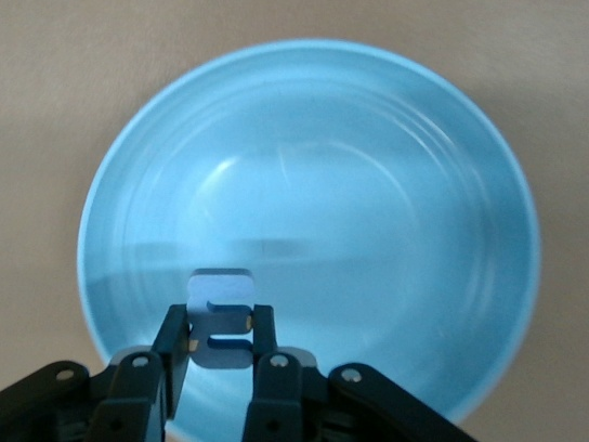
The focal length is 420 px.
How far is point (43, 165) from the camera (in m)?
0.202
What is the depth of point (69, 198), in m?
0.205
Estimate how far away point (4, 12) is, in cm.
18.9
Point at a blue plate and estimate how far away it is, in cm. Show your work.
Pixel: (323, 166)
Opposite edges: (95, 178), (538, 254)
Span in the image = √((538 − 95)² + (254 − 178)²) = 449 px
Physical span ≈ 19.0 cm
Depth = focal length × physical span / span in the image = 420 × 19.0 / 449 = 17.8 cm
